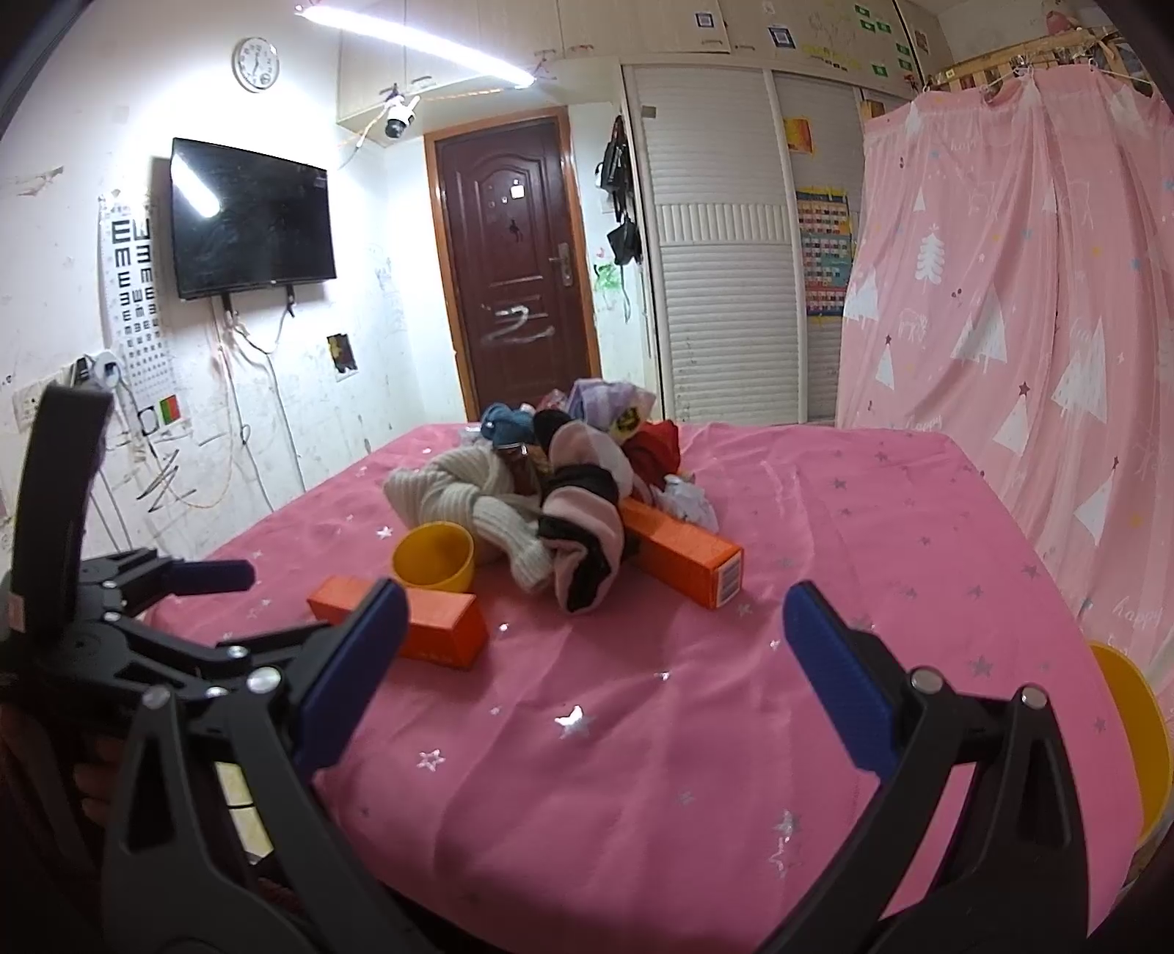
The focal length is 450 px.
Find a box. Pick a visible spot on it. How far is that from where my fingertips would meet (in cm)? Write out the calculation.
Where the fingertips would meet: at (599, 587), depth: about 12.9 cm
Box: at (682, 555), depth: about 19.6 cm
Forward = object depth - fingertip depth = 19.6 - 12.9 = 6.7 cm
Right of the fingertips: about 3.8 cm
Down from the fingertips: about 0.5 cm
Straight-line distance = sqrt(forward^2 + right^2 + down^2) = sqrt(6.7^2 + 3.8^2 + 0.5^2) = 7.7 cm
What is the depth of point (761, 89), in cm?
156.0
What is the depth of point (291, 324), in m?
1.476
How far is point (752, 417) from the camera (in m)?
2.242
